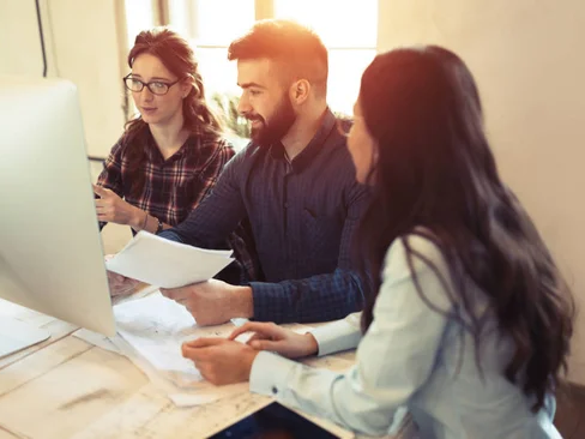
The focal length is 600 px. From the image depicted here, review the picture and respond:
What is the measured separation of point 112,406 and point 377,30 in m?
1.59

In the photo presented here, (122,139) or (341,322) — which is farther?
(122,139)

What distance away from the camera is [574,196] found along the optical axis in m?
1.86

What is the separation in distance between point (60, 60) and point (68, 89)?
244 centimetres

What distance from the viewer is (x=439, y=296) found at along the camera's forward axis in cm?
69

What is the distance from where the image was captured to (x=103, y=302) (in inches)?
34.0

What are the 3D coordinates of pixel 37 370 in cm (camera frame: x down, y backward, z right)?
(23, -92, -39)

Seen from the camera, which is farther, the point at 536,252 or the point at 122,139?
the point at 122,139

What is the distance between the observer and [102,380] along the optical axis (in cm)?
89

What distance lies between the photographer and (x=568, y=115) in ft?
5.96

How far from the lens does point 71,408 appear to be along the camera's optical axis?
32.3 inches

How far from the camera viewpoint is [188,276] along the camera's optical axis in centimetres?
102

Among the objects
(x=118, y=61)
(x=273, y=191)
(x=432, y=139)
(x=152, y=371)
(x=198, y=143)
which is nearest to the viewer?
(x=432, y=139)

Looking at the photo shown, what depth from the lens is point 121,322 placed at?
3.50 ft

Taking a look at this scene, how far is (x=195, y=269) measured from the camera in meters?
1.01

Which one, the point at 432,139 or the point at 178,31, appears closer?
the point at 432,139

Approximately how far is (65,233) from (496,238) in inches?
22.1

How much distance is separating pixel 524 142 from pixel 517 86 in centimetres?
17

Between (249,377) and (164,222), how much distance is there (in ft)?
3.19

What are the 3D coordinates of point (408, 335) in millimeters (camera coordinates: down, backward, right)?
(134, -700, 134)

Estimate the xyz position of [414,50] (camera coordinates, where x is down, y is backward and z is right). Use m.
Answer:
(-0.20, -0.73, 0.15)

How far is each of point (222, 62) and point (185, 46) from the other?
88 centimetres

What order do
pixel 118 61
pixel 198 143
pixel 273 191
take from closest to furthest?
pixel 273 191 < pixel 198 143 < pixel 118 61
